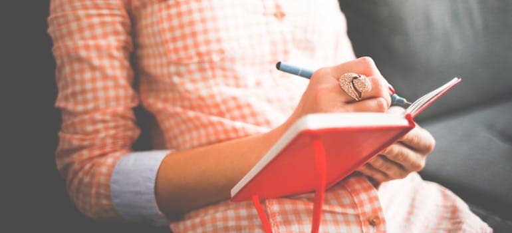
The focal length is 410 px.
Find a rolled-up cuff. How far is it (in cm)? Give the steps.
Location: (137, 187)
Opposite edges: (137, 152), (138, 221)
Apparent size = √((138 − 137)² + (221 − 152)²) = 69 px
True size ≈ 7.9 cm
Distance = focal length × true size ÷ apparent size = 410 × 7.9 ÷ 69 = 46.9 cm
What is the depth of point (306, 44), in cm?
52.5
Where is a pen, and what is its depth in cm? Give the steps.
Location: (310, 73)
Opposite edges: (275, 65), (409, 102)
Apparent size = √((409 − 275)² + (102 − 65)²) = 139 px
True size ≈ 14.2 cm
Distance = focal length × true size ÷ apparent size = 410 × 14.2 ÷ 139 = 41.9 cm
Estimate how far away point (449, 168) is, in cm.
63.5
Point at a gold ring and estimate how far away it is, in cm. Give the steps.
Location: (355, 84)
Opposite edges: (339, 79), (370, 90)
Apparent size = √((370 − 339)² + (90 − 79)²) = 33 px
True size ≈ 2.9 cm
Distance = focal length × true size ÷ apparent size = 410 × 2.9 ÷ 33 = 36.0 cm
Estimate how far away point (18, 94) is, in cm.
51.1
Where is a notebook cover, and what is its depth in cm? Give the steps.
Location: (337, 156)
Opposite edges: (231, 198), (459, 82)
Apparent size = √((459 − 231)² + (198 − 82)²) = 256 px
True size ≈ 20.7 cm
Distance = focal length × true size ÷ apparent size = 410 × 20.7 ÷ 256 = 33.2 cm
